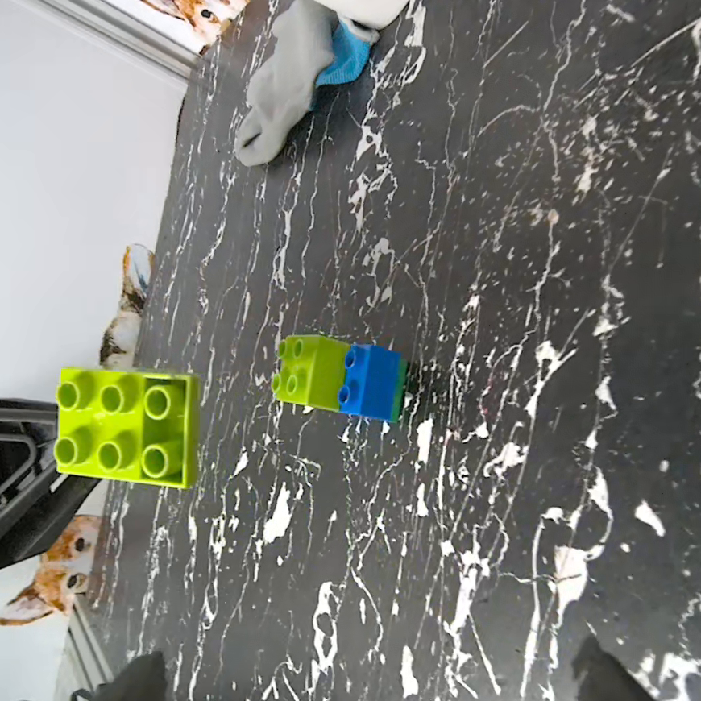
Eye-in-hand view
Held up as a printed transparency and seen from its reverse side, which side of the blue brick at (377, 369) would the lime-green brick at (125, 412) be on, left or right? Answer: right
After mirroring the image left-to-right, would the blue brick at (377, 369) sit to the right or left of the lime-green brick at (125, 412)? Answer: left
